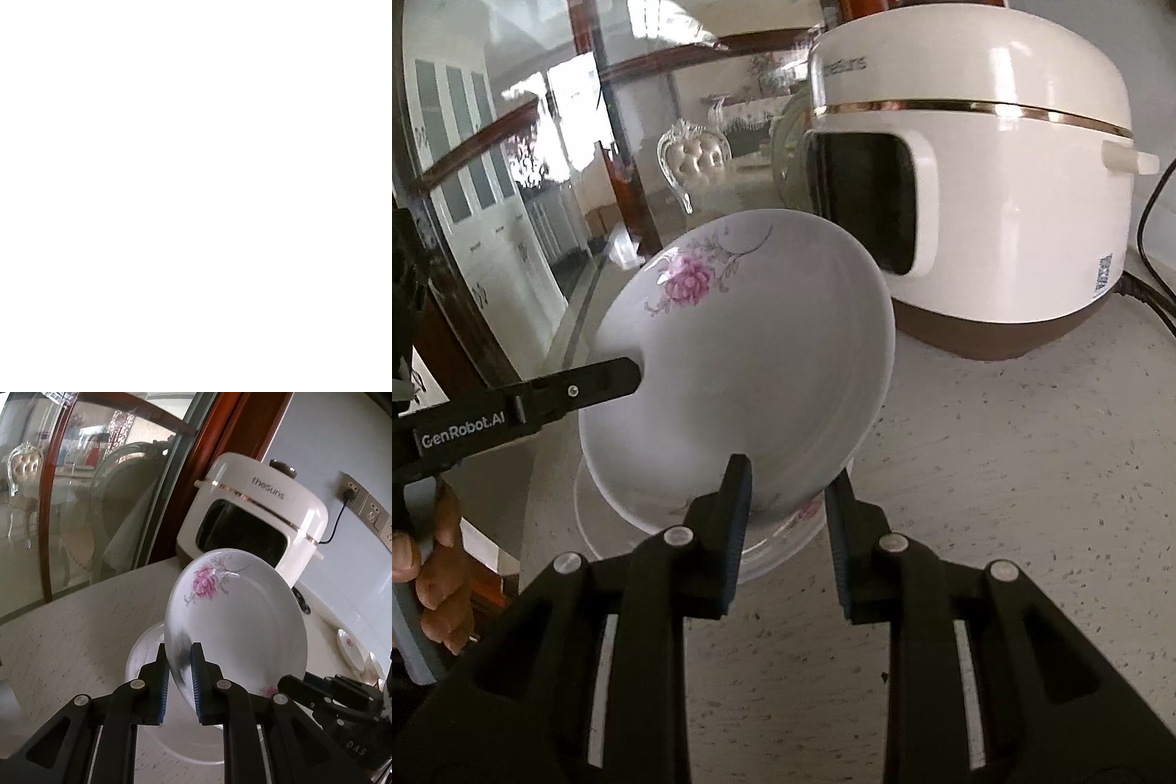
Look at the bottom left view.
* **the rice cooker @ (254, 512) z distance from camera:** 224 millimetres.
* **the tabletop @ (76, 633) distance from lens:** 149 millimetres.
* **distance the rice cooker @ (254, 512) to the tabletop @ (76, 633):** 253 millimetres.
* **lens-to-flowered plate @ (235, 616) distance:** 184 millimetres.
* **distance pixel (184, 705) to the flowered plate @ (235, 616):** 100 millimetres.
